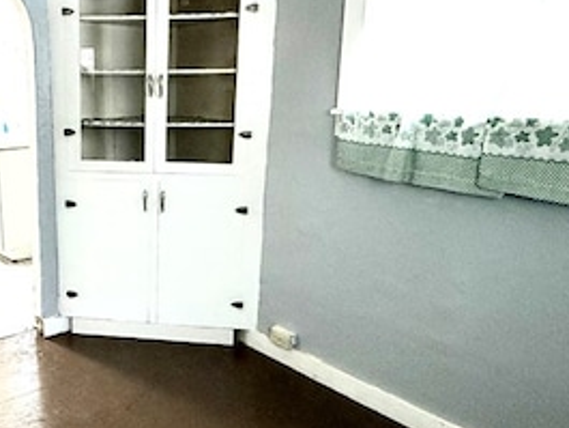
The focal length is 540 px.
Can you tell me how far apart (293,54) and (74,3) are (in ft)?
3.64

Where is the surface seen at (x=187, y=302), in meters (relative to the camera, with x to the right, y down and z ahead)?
(-0.54, 0.48, 2.88)

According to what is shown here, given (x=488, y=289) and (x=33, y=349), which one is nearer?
(x=488, y=289)

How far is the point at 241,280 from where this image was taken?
2.89 metres

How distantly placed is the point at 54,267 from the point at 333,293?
1.48 meters

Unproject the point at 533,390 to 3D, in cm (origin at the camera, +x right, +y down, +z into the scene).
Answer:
(78, 59, 215)

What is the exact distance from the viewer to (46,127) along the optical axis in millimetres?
2606

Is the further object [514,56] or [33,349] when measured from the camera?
[33,349]

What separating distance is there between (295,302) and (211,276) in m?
0.44

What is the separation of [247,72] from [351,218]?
848 mm

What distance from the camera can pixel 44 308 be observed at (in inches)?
110

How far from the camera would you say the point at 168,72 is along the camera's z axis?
263cm

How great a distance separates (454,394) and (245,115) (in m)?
1.47

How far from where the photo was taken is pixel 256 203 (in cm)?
281

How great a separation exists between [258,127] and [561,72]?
4.02ft

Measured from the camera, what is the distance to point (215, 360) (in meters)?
2.82

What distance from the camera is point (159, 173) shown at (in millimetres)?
2709

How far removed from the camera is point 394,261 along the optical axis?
7.98 feet

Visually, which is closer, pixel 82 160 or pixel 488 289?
pixel 488 289

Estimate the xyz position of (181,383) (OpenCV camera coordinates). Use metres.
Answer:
(-0.51, 0.81, 2.54)

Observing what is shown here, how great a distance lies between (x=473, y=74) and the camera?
212cm
